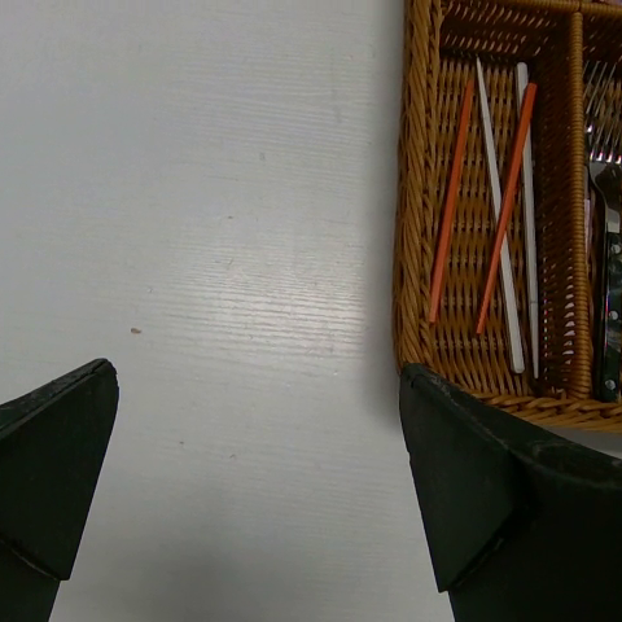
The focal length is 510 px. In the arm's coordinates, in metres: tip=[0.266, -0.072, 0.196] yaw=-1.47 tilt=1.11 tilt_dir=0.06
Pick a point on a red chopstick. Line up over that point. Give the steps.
Red chopstick: pixel (526, 110)
Spot straight below the gripper: (247, 405)
Error right in the image ≈ 0.197 m
Error up in the image ≈ 0.206 m
Image right, in the arm's axes = (cos(yaw), sin(yaw)) = (cos(-1.47), sin(-1.47)) = (0.101, -0.995)
Image up, in the arm's axes = (-sin(yaw), cos(yaw)) = (0.995, 0.101)
Move = error right × image right + error up × image up = 0.197 × (0.101, -0.995) + 0.206 × (0.995, 0.101) = (0.225, -0.175) m
New position = tip + move = (0.266, -0.072) + (0.225, -0.175) = (0.491, -0.247) m
Distance to move = √(0.225² + (-0.175)²) = 0.285 m
Lined up before the move (within 0.02 m)? 0.285 ≥ 0.02, so no
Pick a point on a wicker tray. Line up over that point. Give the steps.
Wicker tray: pixel (556, 35)
Spot straight below the gripper: (247, 405)
Error right in the image ≈ 0.208 m
Error up in the image ≈ 0.246 m
Image right, in the arm's axes = (cos(yaw), sin(yaw)) = (cos(-1.47), sin(-1.47)) = (0.101, -0.995)
Image up, in the arm's axes = (-sin(yaw), cos(yaw)) = (0.995, 0.101)
Move = error right × image right + error up × image up = 0.208 × (0.101, -0.995) + 0.246 × (0.995, 0.101) = (0.266, -0.182) m
New position = tip + move = (0.266, -0.072) + (0.266, -0.182) = (0.532, -0.254) m
Distance to move = √(0.266² + (-0.182)²) = 0.322 m
Lined up before the move (within 0.02 m)? 0.322 ≥ 0.02, so no
